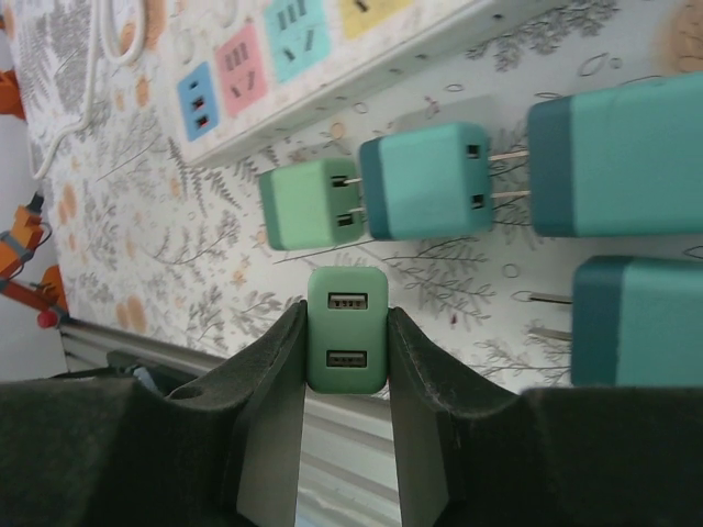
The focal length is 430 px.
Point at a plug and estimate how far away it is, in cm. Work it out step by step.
Location: (347, 296)
Edges: (346, 393), (348, 267)
Apparent size = √((348 - 346)² + (393 - 267)²) = 126 px
Physical size ≈ 3.9 cm
Distance = focal length · physical size / apparent size = 430 · 3.9 / 126 = 13.3 cm
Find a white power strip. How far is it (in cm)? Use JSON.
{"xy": [259, 68], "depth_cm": 19.7}
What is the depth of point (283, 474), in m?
0.087
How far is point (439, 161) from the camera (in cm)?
15.1
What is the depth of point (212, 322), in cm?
32.8
